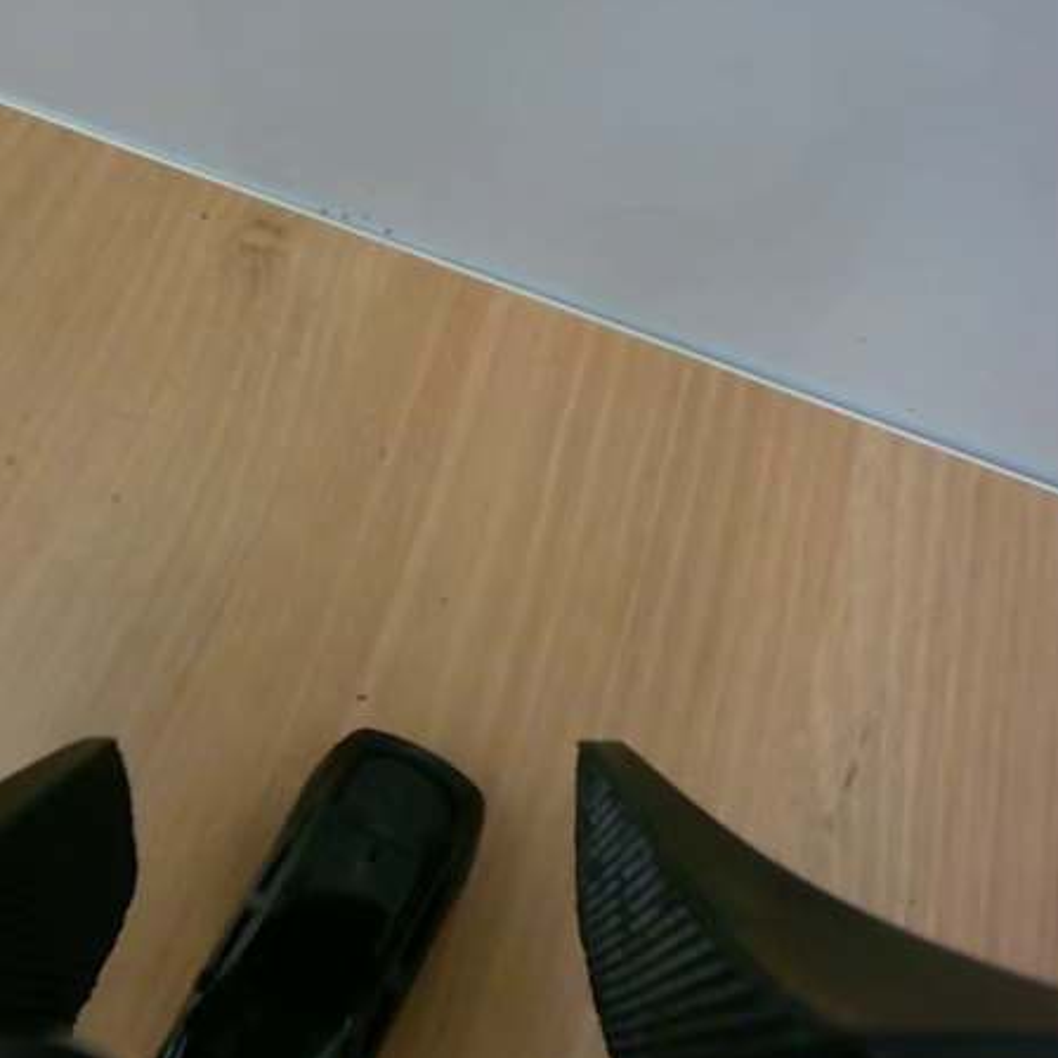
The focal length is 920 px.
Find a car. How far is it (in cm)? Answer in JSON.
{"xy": [329, 908], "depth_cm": 12.6}
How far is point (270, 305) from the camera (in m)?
0.183
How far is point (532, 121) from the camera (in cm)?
17.9
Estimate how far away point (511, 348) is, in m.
0.186
